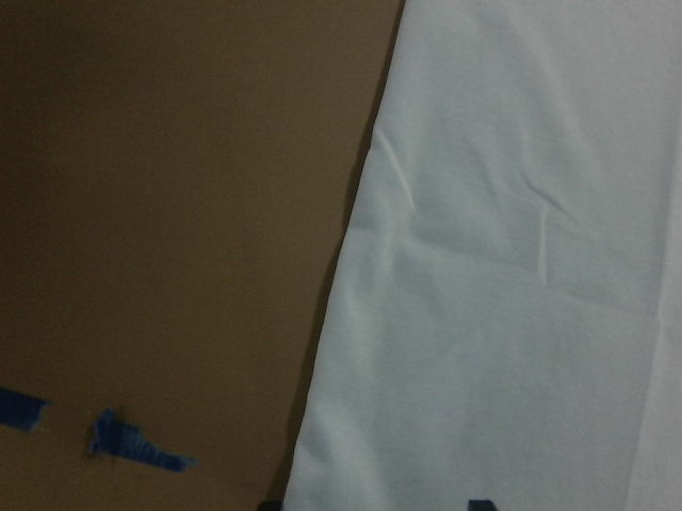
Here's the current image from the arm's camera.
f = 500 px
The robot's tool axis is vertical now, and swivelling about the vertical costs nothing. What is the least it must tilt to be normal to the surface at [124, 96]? approx. 0°
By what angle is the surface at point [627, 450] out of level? approx. 1°
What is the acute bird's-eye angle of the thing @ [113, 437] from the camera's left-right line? approx. 33°
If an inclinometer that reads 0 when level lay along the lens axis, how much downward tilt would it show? approx. 74°
